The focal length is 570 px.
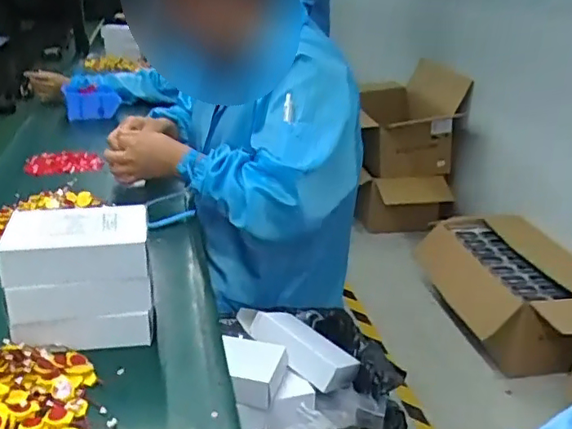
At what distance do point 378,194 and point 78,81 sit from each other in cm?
126.2

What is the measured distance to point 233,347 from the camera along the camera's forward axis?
2.663 feet

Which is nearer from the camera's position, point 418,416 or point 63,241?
point 63,241

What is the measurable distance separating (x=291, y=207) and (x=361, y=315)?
1.170 m

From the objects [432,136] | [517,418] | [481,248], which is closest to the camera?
[517,418]

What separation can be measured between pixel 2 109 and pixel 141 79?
393mm

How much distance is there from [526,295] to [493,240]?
0.314 meters

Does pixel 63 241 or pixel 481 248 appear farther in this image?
pixel 481 248

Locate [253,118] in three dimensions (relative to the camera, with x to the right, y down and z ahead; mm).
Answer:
(-54, -158, 948)

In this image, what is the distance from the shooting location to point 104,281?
0.569 meters

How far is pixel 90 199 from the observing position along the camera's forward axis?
932mm

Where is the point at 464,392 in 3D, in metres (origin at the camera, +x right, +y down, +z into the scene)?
(0.511, 0.510, 1.647)

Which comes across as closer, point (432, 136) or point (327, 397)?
point (327, 397)

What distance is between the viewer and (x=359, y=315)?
2.007 m

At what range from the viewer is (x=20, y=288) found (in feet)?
1.802

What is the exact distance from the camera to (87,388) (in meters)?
0.538

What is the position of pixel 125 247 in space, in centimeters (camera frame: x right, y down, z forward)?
(-15.5, 3.2, 55.3)

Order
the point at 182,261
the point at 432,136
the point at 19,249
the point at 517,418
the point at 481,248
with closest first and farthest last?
the point at 19,249
the point at 182,261
the point at 517,418
the point at 481,248
the point at 432,136

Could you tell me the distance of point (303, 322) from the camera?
89.3 centimetres

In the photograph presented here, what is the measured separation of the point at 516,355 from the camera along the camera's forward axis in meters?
1.713

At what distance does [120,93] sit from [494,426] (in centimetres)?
142.2

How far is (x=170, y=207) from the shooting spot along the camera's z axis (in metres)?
1.010

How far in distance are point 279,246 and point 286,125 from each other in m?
0.224
